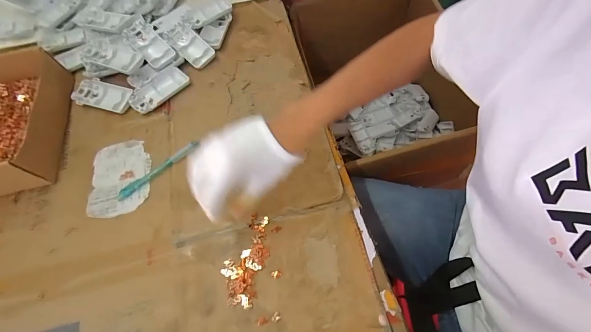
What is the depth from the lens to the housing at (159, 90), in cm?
51.4
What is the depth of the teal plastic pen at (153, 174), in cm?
45.3
